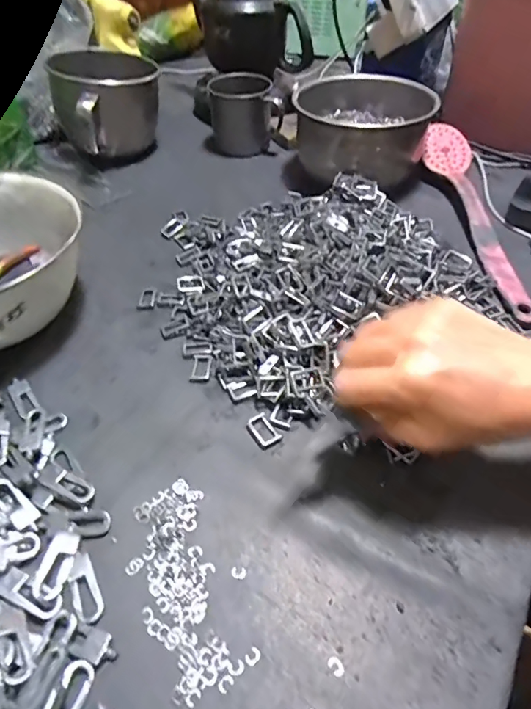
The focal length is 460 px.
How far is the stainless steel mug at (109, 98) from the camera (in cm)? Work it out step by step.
Edges: (52, 102), (159, 102)
Physical size: about 14.2 cm
Size in the image = 159 - 52 = 107 px
Distance from the camera = focal length * physical size / size in the image = 460 * 14.2 / 107 = 61.0 cm
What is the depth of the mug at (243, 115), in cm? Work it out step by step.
Edges: (239, 72), (239, 157)
Physical size: about 12.0 cm
Size in the image = 157 - 72 = 85 px
Distance from the camera = focal length * physical size / size in the image = 460 * 12.0 / 85 = 64.9 cm
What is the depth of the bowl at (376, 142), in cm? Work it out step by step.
Edges: (291, 101), (440, 101)
Physical size: about 18.5 cm
Size in the image = 440 - 291 = 149 px
Distance from the camera = focal length * physical size / size in the image = 460 * 18.5 / 149 = 57.1 cm
